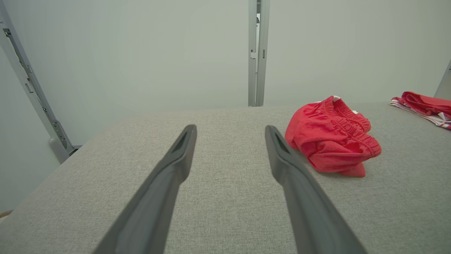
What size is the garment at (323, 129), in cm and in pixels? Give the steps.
Real span ~ 12.9 cm
Edge pixels: (297, 110), (364, 160)
Span in the image = sqrt((364 - 297)**2 + (160 - 110)**2) = 84 px
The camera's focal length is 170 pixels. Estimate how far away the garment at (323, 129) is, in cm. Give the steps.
Distance = focal length * real span / span in the image = 170 * 12.9 / 84 = 26.1 cm
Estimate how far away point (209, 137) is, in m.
0.376
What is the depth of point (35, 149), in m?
0.606
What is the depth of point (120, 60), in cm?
75.0
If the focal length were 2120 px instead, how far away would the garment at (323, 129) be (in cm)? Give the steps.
Distance = focal length * real span / span in the image = 2120 * 12.9 / 84 = 325.6 cm
